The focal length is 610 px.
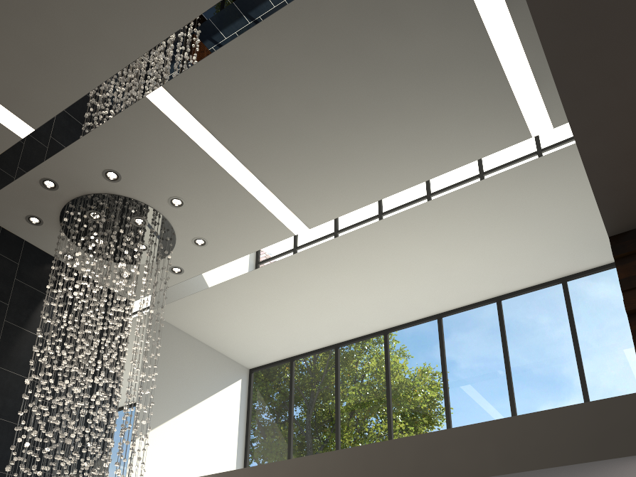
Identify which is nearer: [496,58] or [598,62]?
[598,62]

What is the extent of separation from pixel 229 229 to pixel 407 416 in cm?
352

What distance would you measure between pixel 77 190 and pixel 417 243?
3.89 m

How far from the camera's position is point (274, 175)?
6679mm

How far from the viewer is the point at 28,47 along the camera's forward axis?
18.1 feet

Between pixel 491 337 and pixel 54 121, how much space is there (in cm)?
575

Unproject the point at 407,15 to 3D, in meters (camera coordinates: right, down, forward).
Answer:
(0.70, -1.68, 5.29)

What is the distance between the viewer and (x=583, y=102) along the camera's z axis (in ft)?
6.06

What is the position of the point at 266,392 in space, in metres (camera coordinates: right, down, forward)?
(-0.86, 2.52, 9.93)

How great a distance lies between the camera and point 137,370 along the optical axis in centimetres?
618

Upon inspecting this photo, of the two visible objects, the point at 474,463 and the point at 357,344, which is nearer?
the point at 474,463

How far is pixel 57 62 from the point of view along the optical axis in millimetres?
5636

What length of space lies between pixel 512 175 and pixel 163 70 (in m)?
3.55

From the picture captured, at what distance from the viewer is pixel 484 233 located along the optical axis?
740cm

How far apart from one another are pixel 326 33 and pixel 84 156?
2.75 meters

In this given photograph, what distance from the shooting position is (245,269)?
26.3 feet

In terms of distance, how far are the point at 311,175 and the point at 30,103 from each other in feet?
8.83

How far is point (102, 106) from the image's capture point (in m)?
5.99

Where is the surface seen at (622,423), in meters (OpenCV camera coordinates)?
(2.38, 1.42, 4.60)

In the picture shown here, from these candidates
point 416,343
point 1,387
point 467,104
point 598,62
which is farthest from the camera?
point 416,343

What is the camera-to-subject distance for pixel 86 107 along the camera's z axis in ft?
19.7

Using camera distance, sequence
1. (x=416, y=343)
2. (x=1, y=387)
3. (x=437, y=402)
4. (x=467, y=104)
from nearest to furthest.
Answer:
(x=467, y=104) → (x=1, y=387) → (x=437, y=402) → (x=416, y=343)

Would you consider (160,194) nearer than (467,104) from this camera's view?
No
